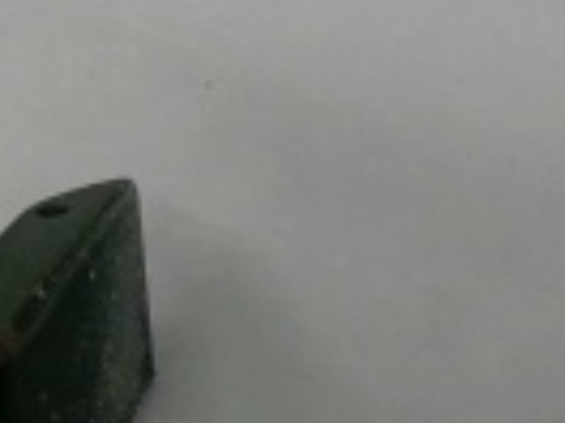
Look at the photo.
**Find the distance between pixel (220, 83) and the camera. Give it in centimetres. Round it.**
16

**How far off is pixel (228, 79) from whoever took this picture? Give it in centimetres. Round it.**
16

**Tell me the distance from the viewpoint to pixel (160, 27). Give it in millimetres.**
161

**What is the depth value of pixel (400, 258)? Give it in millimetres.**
144

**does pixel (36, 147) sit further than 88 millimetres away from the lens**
Yes

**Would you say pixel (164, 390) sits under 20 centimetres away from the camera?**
Yes

